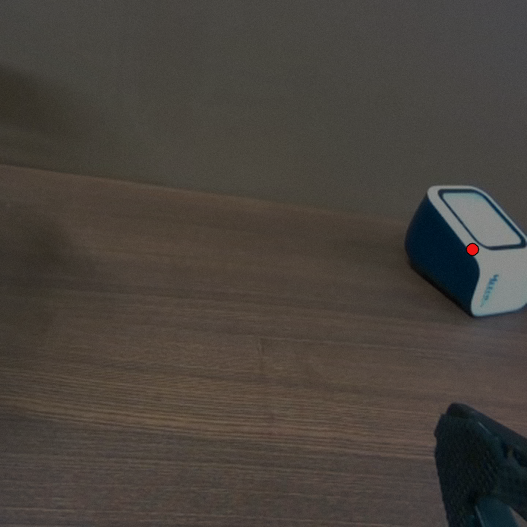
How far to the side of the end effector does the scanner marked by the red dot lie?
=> Right: 263 millimetres
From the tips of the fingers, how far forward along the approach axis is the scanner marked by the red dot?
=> 338 millimetres
